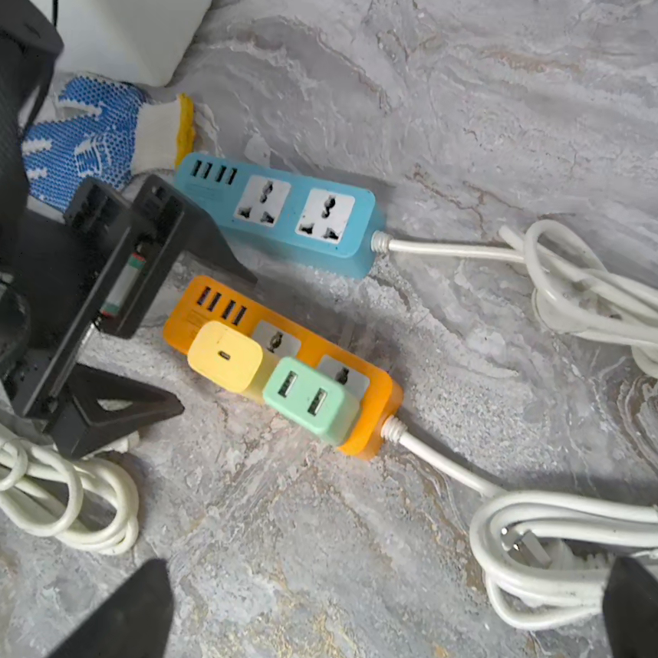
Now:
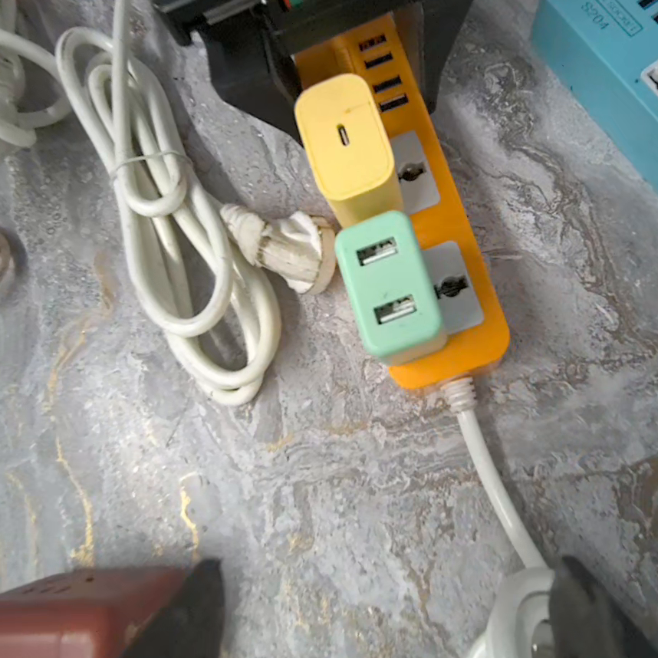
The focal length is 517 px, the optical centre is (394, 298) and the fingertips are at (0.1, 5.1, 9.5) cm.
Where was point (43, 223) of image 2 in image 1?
out of view
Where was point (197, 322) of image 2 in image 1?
[68, 513]
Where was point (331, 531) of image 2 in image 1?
[214, 591]
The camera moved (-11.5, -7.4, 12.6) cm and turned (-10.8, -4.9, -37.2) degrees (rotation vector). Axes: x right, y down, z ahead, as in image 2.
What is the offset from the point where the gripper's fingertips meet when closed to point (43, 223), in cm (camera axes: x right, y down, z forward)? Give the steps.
In image 1: out of view, so can't triangulate
Depth by eye ≈ 25.3 cm
Right of the camera ≈ -17.2 cm
Down from the camera ≈ -3.4 cm
From the fingertips = (right, down, depth) − fingertips = (-17.2, -3.4, 25.3) − (0.1, 5.1, 9.5) = (-17.3, -8.5, 15.8) cm
Would the fingertips close on that exact spot? no
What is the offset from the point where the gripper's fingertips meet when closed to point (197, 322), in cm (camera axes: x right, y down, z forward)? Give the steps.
In image 1: (68, 513)
Lens distortion: small, but non-square pixels can throw off triangulation
Depth by eye ≈ 21.6 cm
Right of the camera = (x − centre x) × depth / focal length = (197 − 394) × 21.6 / 517 = -8.2 cm
Down from the camera = (y − centre y) × depth / focal length = (322 − 298) × 21.6 / 517 = 1.0 cm
From the fingertips = (right, down, depth) − fingertips = (-8.2, 1.0, 21.6) − (0.1, 5.1, 9.5) = (-8.3, -4.1, 12.1) cm
Would the fingertips close on that exact spot? no
